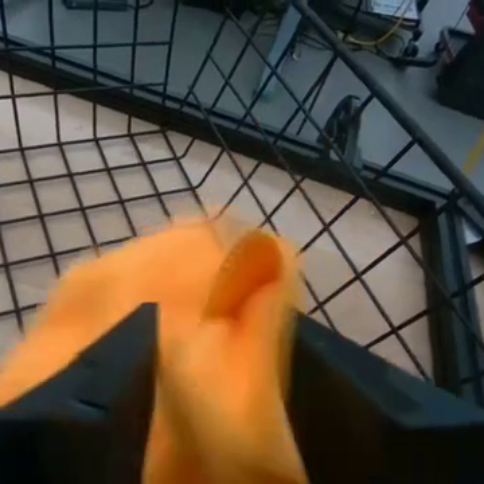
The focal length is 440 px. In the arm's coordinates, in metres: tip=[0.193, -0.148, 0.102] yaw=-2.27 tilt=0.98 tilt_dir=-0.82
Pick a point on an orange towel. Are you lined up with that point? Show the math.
Orange towel: pixel (190, 309)
Where the gripper would land, going straight down: (220, 318)
Error right in the image: about -0.009 m
Error up in the image: about -0.001 m
Image right, in the arm's axes = (cos(yaw), sin(yaw)) = (cos(-2.27), sin(-2.27)) = (-0.644, -0.765)
Image up, in the arm's axes = (-sin(yaw), cos(yaw)) = (0.765, -0.644)
Move = error right * image right + error up * image up = -0.009 * (-0.644, -0.765) + (-0.001) * (0.765, -0.644) = (0.005, 0.008) m
Target = tip + move = (0.193, -0.148) + (0.005, 0.008) = (0.198, -0.140) m
Length of the move = sqrt(0.005^2 + 0.008^2) = 0.009 m
Lined up (within 0.02 m)? 0.009 < 0.02, so yes
